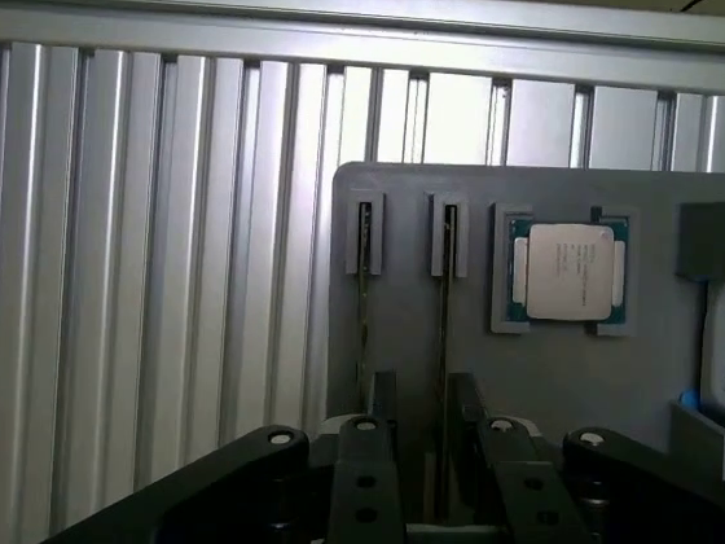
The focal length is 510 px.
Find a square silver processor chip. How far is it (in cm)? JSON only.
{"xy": [570, 258], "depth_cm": 22.1}
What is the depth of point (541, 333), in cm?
23.5
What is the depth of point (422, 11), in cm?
24.0
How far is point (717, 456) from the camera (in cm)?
20.2
